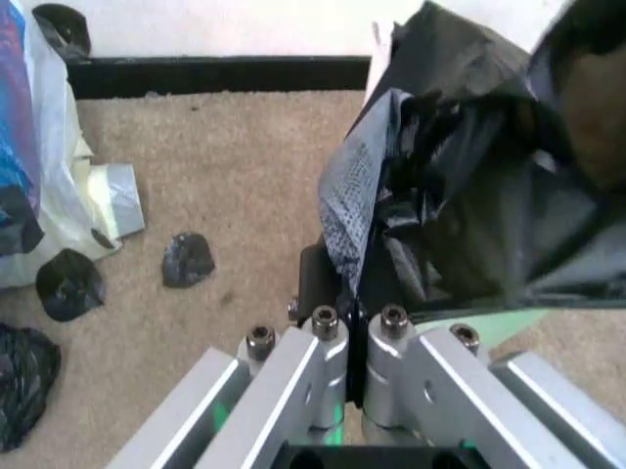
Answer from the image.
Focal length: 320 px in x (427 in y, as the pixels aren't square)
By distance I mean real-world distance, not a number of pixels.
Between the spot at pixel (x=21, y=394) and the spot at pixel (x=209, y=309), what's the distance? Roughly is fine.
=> 18 centimeters.
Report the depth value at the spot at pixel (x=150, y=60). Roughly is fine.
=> 51 centimeters.
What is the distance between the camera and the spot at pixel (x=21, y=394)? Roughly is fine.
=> 30 centimeters.
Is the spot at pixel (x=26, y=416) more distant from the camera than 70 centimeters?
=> No.
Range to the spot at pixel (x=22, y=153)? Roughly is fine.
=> 31 centimeters.
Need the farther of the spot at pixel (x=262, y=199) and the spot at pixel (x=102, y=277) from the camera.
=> The spot at pixel (x=262, y=199).
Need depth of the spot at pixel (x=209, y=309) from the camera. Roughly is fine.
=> 39 centimeters.
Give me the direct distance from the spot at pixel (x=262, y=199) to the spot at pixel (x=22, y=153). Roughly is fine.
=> 27 centimeters.
